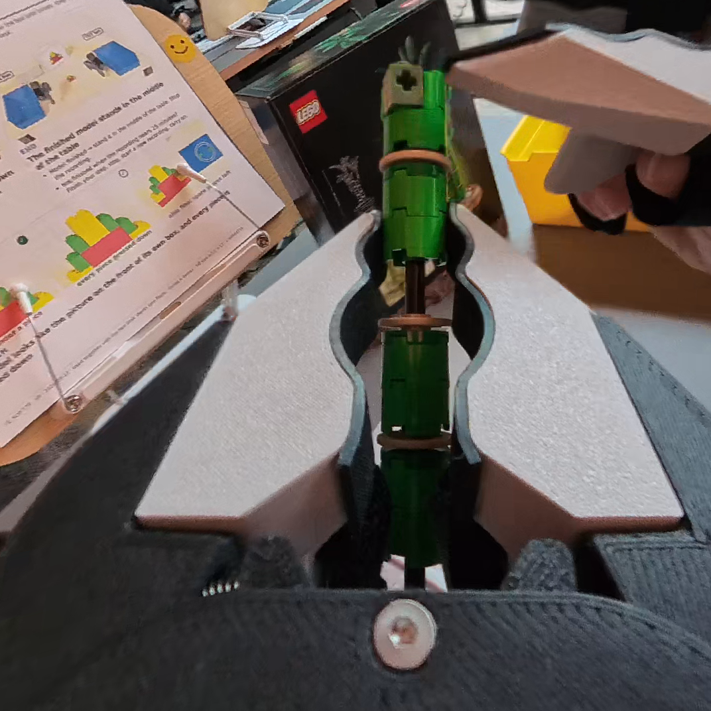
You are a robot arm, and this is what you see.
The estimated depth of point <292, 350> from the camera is 92 mm.
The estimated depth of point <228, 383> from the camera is 87 mm.
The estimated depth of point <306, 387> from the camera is 85 mm.
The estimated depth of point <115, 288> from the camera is 443 mm.
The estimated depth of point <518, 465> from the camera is 71 mm.
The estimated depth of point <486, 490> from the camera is 72 mm.
